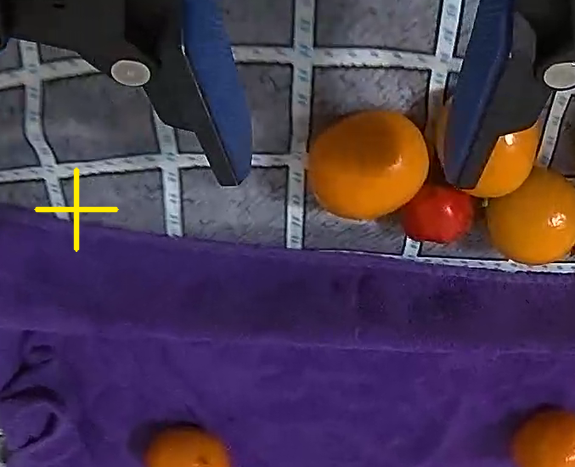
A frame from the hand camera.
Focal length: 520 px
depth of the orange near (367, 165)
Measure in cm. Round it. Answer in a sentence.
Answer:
I'd estimate 15 centimetres.
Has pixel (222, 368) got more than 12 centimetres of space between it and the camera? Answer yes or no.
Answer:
Yes
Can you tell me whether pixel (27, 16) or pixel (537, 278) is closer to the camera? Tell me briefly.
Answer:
Should be pixel (27, 16).
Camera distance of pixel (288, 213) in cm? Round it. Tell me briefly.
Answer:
18 centimetres, roughly.
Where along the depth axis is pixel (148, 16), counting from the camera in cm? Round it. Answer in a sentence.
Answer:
It's about 7 centimetres away.
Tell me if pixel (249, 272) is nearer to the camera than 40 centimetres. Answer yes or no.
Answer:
Yes
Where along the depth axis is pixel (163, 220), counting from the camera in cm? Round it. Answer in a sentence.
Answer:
That's 18 centimetres.
